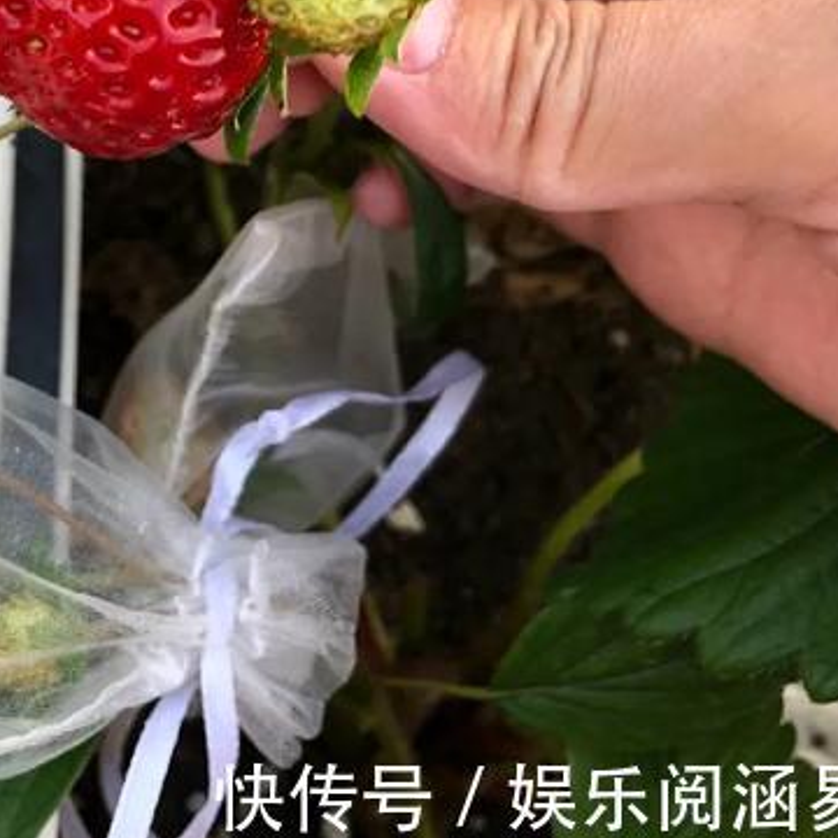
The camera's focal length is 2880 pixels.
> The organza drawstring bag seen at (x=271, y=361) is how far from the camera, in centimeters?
34.9
